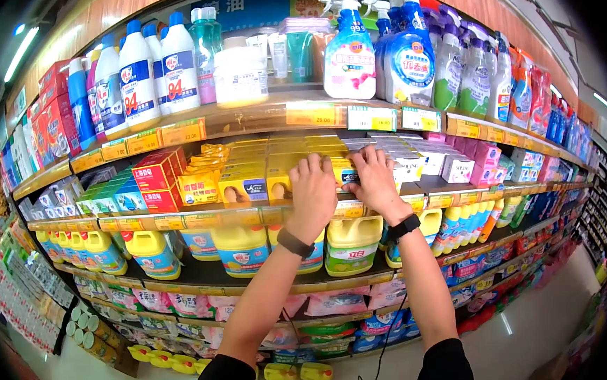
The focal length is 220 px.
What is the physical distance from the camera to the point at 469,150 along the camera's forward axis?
1.629 ft

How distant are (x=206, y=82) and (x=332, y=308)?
33.85 inches

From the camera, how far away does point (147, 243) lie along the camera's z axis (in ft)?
1.58

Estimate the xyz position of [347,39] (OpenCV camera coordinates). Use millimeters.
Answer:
(83, -283, 325)

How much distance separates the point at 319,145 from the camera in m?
0.53

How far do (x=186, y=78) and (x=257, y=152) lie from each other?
242mm

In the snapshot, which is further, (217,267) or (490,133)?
(217,267)

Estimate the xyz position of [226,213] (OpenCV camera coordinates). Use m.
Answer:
(-0.163, 0.048, 0.433)

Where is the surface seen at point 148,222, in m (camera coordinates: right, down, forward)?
(-0.371, 0.073, 0.415)

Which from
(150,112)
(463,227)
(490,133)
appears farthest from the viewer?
(463,227)

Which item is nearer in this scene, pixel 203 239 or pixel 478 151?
pixel 478 151

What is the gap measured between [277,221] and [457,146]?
0.59 metres

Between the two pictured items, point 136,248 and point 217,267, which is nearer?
point 136,248

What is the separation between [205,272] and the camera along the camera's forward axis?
0.72 m

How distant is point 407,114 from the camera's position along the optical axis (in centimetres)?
33.6

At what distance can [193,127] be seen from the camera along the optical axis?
0.32 meters

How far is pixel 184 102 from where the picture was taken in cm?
37.1

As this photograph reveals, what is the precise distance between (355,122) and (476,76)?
13.32 inches

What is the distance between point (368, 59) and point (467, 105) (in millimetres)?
276

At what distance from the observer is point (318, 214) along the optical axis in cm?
33.8

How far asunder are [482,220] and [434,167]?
36.0 cm

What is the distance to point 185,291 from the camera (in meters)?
0.58

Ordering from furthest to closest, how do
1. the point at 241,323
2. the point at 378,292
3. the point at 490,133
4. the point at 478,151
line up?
the point at 378,292 > the point at 478,151 > the point at 490,133 > the point at 241,323
